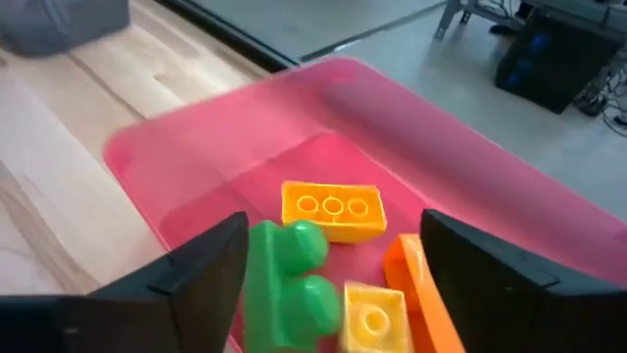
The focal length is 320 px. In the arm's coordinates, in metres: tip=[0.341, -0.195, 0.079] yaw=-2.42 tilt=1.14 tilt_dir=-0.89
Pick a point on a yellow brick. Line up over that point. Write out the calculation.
Yellow brick: pixel (372, 321)
Spot straight below the gripper: (325, 289)
Gap right in the image ≈ 0.026 m
Gap up in the image ≈ -0.005 m
Image right, in the arm's axes = (cos(yaw), sin(yaw)) = (cos(-2.42), sin(-2.42)) = (-0.751, -0.661)
Image up, in the arm's axes = (-sin(yaw), cos(yaw)) = (0.661, -0.751)
Move = gap right × image right + gap up × image up = 0.026 × (-0.751, -0.661) + (-0.005) × (0.661, -0.751) = (-0.023, -0.013) m
Target = tip + move = (0.341, -0.195) + (-0.023, -0.013) = (0.318, -0.208) m
Distance to move = √((-0.023)² + (-0.013)²) = 0.026 m
Lined up before moving (within 0.02 m)? 0.026 ≥ 0.02, so no
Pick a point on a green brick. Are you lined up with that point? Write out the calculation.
Green brick: pixel (291, 287)
Spot straight below the gripper: (325, 289)
Gap right in the image ≈ -0.016 m
Gap up in the image ≈ 0.003 m
Image right, in the arm's axes = (cos(yaw), sin(yaw)) = (cos(-2.42), sin(-2.42)) = (-0.751, -0.661)
Image up, in the arm's axes = (-sin(yaw), cos(yaw)) = (0.661, -0.751)
Move = gap right × image right + gap up × image up = -0.016 × (-0.751, -0.661) + 0.003 × (0.661, -0.751) = (0.014, 0.008) m
Target = tip + move = (0.341, -0.195) + (0.014, 0.008) = (0.355, -0.187) m
Distance to move = √(0.014² + 0.008²) = 0.016 m
Lined up (within 0.02 m)? 0.016 < 0.02, so yes
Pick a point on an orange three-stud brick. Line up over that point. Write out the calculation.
Orange three-stud brick: pixel (332, 210)
Spot straight below the gripper: (325, 289)
Gap right in the image ≈ 0.009 m
Gap up in the image ≈ 0.063 m
Image right, in the arm's axes = (cos(yaw), sin(yaw)) = (cos(-2.42), sin(-2.42)) = (-0.751, -0.661)
Image up, in the arm's axes = (-sin(yaw), cos(yaw)) = (0.661, -0.751)
Move = gap right × image right + gap up × image up = 0.009 × (-0.751, -0.661) + 0.063 × (0.661, -0.751) = (0.035, -0.053) m
Target = tip + move = (0.341, -0.195) + (0.035, -0.053) = (0.376, -0.248) m
Distance to move = √(0.035² + (-0.053)²) = 0.064 m
Lined up before moving (within 0.02 m)? 0.064 ≥ 0.02, so no
